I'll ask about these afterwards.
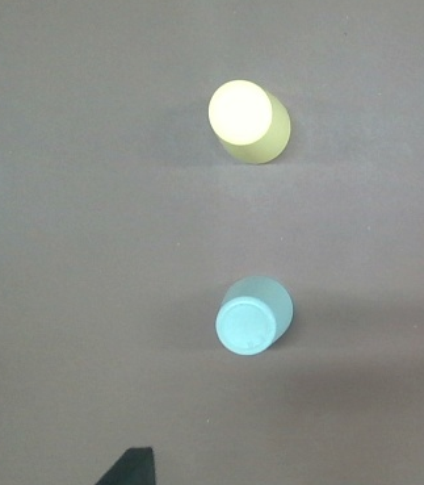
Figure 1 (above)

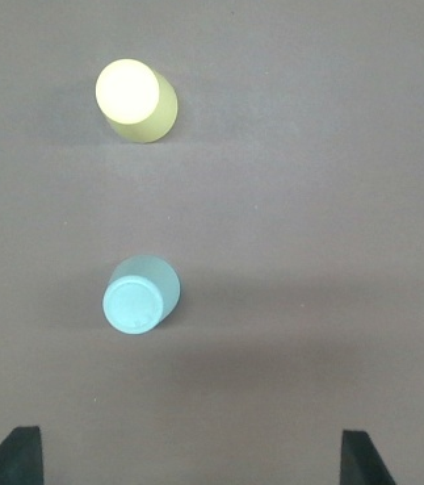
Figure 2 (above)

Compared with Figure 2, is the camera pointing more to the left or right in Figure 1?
Left.

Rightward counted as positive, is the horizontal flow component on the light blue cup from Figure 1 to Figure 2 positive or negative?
Negative.

